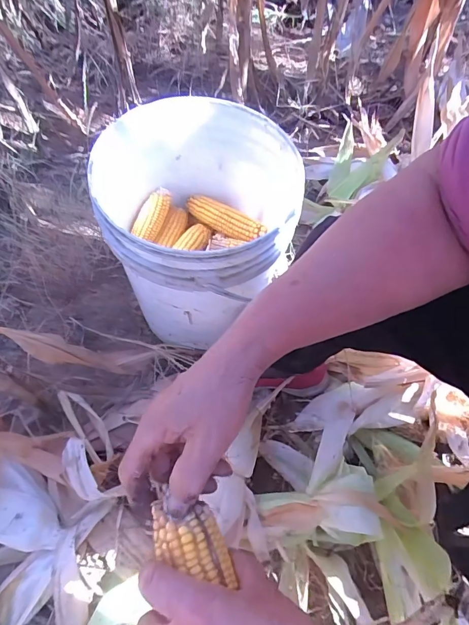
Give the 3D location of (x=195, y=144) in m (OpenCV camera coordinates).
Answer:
(-0.068, -0.290, 0.661)

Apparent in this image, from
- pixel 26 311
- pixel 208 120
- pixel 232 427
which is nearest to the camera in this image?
pixel 232 427

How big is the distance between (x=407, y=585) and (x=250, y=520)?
243 mm

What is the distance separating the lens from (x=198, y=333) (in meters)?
0.695

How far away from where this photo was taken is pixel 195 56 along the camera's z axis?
4.254ft

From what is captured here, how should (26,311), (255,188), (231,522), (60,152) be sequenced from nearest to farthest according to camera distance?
1. (231,522)
2. (255,188)
3. (26,311)
4. (60,152)

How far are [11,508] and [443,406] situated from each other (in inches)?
29.04

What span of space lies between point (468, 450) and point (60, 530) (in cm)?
66.8

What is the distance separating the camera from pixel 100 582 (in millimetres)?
595

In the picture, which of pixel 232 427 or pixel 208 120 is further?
pixel 208 120

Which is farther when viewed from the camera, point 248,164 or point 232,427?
point 248,164

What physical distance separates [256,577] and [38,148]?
119.3 centimetres

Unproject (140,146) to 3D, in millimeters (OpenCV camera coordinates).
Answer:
(-150, -266, 614)

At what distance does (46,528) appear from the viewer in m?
0.595

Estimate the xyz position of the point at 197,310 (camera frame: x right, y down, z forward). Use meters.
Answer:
(-0.059, -0.003, 0.608)

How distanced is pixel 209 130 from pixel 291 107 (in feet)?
1.933

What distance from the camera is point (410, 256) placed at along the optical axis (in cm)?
28.5

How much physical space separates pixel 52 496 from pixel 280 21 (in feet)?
5.275

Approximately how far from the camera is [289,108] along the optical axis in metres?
1.114

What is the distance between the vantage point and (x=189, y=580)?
0.236m

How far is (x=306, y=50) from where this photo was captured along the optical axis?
50.41 inches

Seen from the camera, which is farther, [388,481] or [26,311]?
[26,311]

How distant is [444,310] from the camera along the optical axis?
1.209 ft
